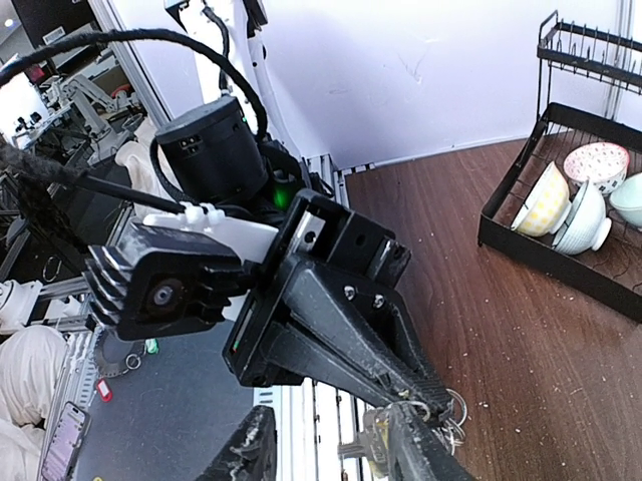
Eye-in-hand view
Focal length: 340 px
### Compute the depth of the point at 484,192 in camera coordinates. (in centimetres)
54.2 centimetres

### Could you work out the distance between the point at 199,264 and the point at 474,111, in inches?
27.5 inches

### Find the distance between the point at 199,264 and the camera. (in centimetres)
10.6 centimetres

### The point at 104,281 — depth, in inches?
3.5 inches

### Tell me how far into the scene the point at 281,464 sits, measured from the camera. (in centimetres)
34.0 centimetres

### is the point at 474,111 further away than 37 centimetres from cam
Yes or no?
yes

